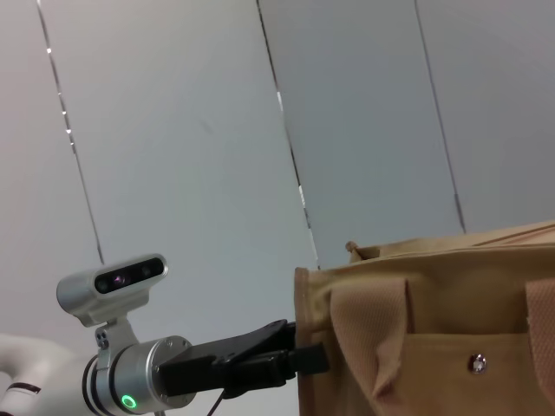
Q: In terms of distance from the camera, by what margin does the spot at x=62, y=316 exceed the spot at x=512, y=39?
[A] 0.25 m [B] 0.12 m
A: A
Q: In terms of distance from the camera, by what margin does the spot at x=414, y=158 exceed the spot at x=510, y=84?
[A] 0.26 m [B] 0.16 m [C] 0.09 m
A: B
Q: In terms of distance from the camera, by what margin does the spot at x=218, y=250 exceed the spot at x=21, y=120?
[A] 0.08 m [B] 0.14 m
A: B
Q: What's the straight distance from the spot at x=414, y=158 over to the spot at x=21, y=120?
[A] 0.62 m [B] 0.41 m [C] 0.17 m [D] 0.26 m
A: A
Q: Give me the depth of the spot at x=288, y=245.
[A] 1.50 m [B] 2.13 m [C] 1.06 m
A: C
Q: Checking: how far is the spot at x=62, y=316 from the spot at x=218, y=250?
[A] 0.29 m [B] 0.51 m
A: A
